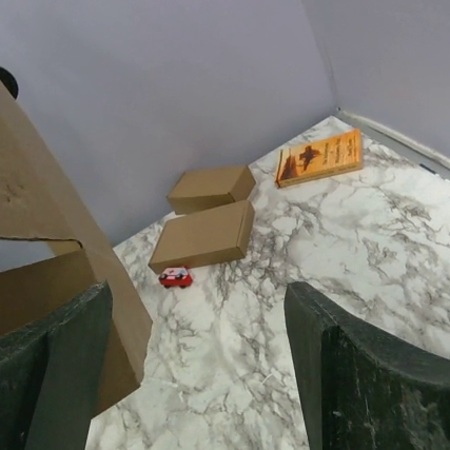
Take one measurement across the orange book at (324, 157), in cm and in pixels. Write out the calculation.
Actual span ~ 17.1 cm
Endpoints: (277, 171), (360, 148)
Apparent span = sqrt((360 - 277)**2 + (171 - 148)**2) = 86 px
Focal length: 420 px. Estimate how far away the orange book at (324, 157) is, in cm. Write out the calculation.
Distance from the camera = focal length * actual span / apparent span = 420 * 17.1 / 86 = 83.5 cm
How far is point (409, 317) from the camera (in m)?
0.529
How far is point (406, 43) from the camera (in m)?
0.643
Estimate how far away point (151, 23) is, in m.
0.829
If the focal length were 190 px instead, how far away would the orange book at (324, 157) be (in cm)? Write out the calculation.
Distance from the camera = focal length * actual span / apparent span = 190 * 17.1 / 86 = 37.8 cm
